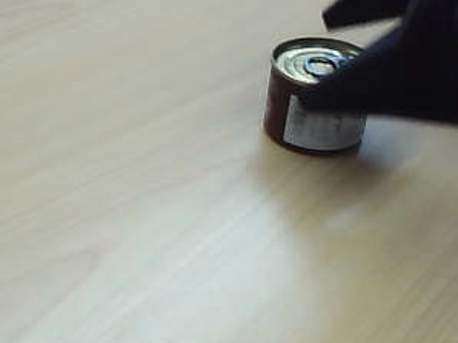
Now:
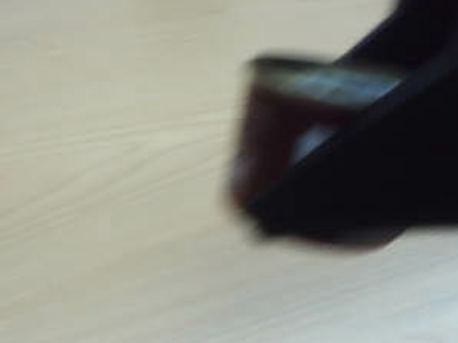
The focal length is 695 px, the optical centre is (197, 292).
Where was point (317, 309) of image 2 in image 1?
out of view
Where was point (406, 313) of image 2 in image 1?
[63, 234]
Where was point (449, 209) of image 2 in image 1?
moved
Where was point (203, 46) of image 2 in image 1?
out of view
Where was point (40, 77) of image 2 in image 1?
out of view
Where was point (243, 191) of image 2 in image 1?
moved
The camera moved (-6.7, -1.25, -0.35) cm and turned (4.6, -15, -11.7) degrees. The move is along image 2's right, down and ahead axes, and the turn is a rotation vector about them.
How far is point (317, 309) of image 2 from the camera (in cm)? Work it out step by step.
Same point in image 1: out of view, so can't triangulate
Estimated depth ≈ 30.7 cm
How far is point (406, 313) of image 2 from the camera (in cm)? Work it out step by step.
Same point in image 1: (63, 234)
Lens distortion: small
Corrected for the turn = (63, 234) rotated by (-4.6, 15, 11.7) degrees = (254, 283)
Disparity in x = 254 - 406 = -152 px
Pixels from centre = 254 - 197 = 57 px
Depth = (focal length · move right - pixels from centre · move ahead) / disparity = (695 · (-6.7) - 57 · (-0.35)) / (-152) = (-4656.5 - (-19.95)) / (-152) = -4636.55 / (-152) = 30.5 cm
